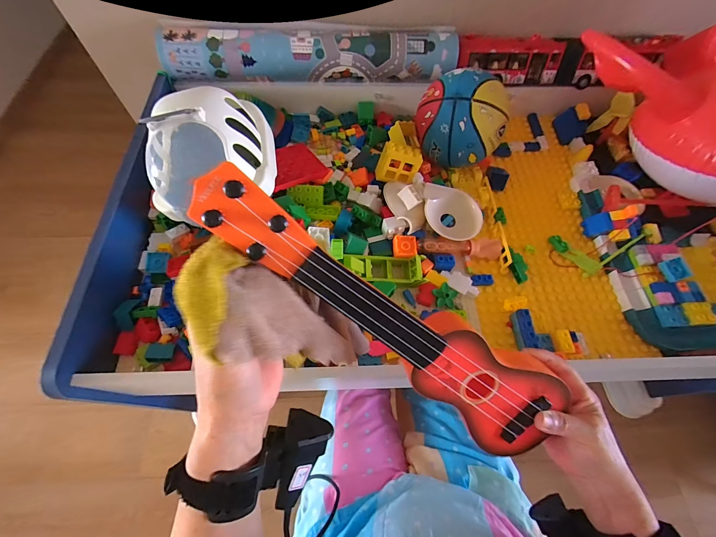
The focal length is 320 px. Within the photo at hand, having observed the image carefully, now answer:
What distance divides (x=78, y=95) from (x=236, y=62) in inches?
57.87

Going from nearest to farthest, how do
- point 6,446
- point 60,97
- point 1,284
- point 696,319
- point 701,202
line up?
1. point 696,319
2. point 701,202
3. point 6,446
4. point 1,284
5. point 60,97

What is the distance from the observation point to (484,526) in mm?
369

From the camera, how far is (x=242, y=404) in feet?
0.69

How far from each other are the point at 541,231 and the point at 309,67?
19.77 inches

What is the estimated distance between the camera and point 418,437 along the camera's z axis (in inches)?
21.02

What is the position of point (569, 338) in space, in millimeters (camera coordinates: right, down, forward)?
(294, 96, 443)

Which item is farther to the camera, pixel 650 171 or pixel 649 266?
pixel 650 171

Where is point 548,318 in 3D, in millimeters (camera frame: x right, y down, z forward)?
(288, 76, 484)

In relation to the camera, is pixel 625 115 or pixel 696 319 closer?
pixel 696 319

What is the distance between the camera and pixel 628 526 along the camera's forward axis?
29.8 cm

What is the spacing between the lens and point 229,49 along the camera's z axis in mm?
542

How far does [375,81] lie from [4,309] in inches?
55.80

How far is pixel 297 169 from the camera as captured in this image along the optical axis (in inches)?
21.96

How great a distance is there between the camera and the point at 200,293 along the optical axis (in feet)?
0.62

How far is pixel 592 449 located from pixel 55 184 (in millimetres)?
2004

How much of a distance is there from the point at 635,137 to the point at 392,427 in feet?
2.21

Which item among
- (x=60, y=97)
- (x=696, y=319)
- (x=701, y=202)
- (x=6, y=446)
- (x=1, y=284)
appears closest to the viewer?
(x=696, y=319)

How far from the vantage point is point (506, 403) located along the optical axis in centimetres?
28.4

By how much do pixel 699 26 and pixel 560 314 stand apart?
23.65 inches

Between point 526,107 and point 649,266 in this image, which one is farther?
point 526,107

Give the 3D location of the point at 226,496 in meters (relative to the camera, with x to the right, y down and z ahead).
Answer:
(-0.089, 0.154, 0.216)

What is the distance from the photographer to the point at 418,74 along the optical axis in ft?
1.93
